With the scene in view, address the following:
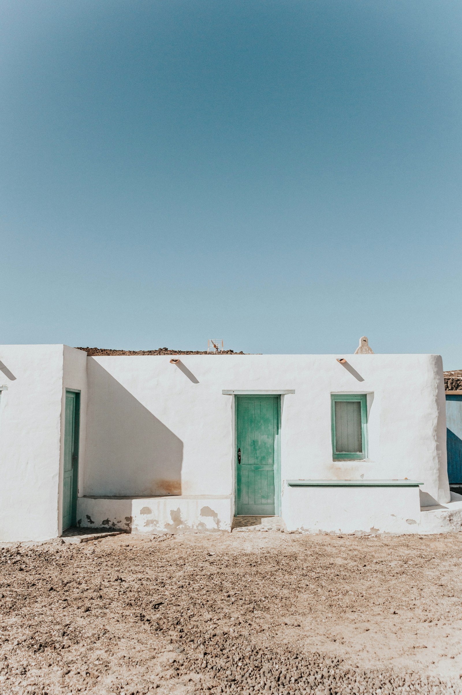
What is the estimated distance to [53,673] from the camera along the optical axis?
3543mm

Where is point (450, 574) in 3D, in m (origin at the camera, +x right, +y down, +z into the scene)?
(2.80, 2.90, 5.54)

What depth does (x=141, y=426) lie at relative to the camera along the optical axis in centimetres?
786

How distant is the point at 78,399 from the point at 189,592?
4.00m

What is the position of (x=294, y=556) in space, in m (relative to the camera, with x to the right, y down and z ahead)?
(0.90, 2.96, 6.16)

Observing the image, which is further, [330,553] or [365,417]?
[365,417]

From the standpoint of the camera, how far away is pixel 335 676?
3461 mm

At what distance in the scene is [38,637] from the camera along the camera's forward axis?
13.4 feet

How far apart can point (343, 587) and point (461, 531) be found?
132 inches

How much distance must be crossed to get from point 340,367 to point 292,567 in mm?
3522

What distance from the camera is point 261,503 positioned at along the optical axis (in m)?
7.99

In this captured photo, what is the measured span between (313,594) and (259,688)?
1.81m

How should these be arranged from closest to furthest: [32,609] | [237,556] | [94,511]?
1. [32,609]
2. [237,556]
3. [94,511]

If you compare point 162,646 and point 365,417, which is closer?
point 162,646

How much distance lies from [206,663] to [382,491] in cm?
443

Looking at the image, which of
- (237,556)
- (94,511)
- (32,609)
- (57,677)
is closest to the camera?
(57,677)

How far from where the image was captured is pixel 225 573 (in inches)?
219

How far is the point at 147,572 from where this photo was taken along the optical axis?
220 inches

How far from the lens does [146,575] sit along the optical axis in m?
5.51

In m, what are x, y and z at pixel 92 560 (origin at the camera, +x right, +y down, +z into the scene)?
(-1.92, 2.95, 6.01)

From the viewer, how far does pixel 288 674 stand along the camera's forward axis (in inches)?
136

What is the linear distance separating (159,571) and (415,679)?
10.7 feet

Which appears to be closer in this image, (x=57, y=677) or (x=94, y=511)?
(x=57, y=677)
